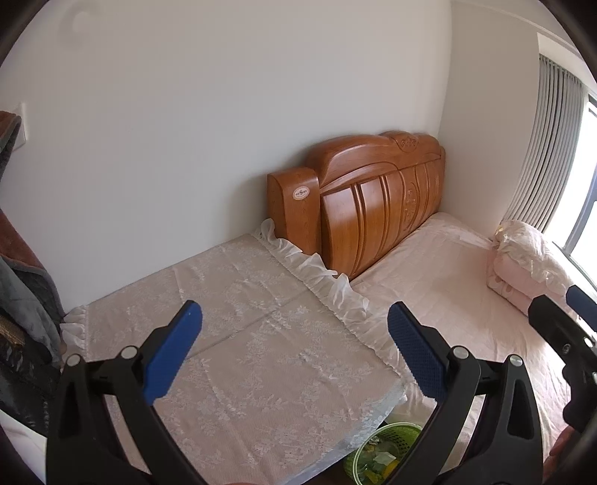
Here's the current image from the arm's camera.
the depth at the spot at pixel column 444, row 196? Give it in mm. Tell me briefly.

1515 millimetres or so.

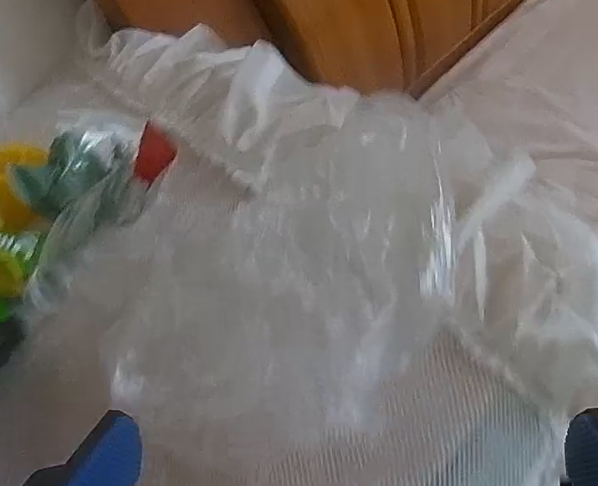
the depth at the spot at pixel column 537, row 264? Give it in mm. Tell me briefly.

217 millimetres or so.

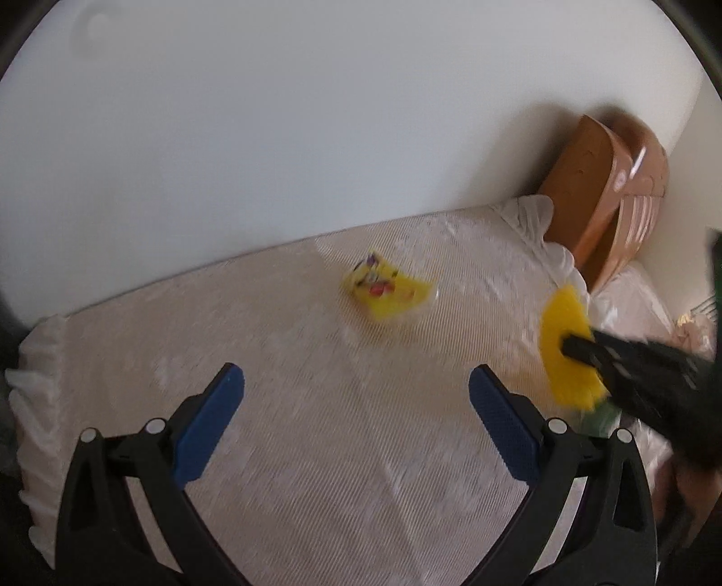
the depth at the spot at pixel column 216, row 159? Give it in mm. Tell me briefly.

165 millimetres or so.

